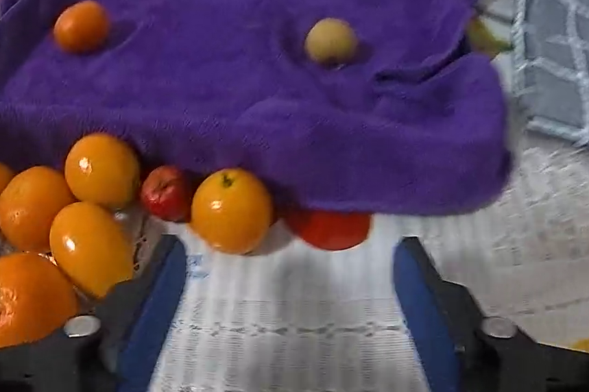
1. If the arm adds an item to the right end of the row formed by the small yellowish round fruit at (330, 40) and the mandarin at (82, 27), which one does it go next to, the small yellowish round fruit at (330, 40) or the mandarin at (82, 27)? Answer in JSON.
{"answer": "the small yellowish round fruit"}
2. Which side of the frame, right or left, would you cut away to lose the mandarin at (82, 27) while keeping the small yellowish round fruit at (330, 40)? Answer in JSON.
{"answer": "left"}
